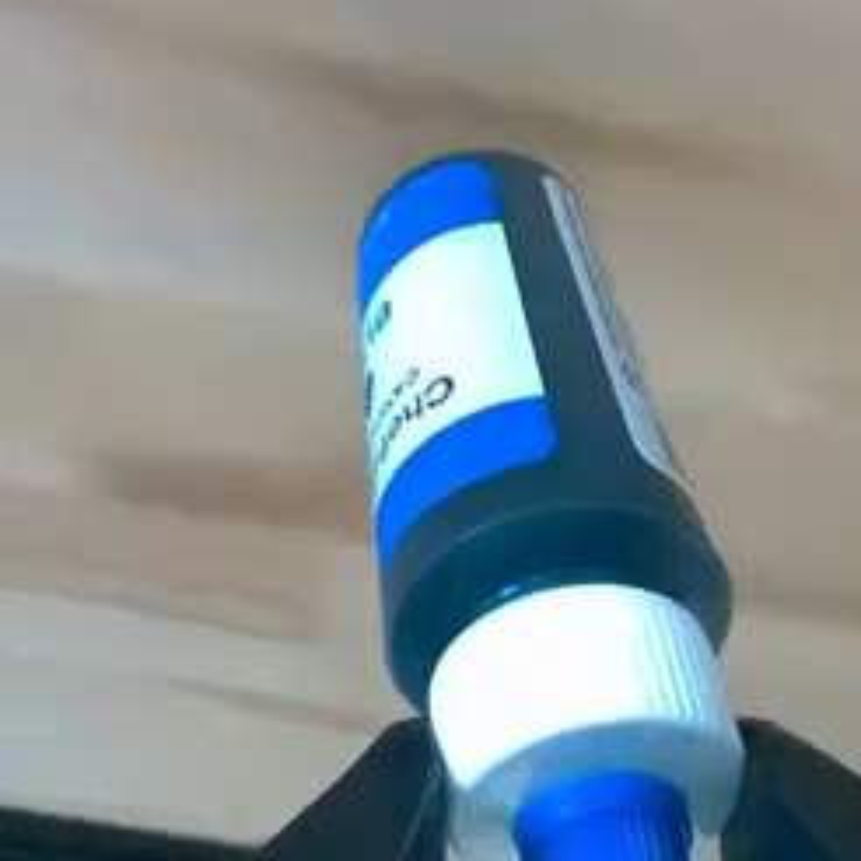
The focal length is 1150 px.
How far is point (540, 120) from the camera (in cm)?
16.8
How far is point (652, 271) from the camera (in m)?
0.182
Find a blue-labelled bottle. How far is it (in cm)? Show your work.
Pixel: (554, 579)
Opposite edges: (391, 656), (725, 620)
Size in pixels = √((725 - 391)² + (656 - 620)²) = 336 px
Physical size ≈ 3.3 cm
Depth = focal length × physical size / size in pixels = 1150 × 3.3 / 336 = 11.3 cm
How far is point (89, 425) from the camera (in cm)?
20.4
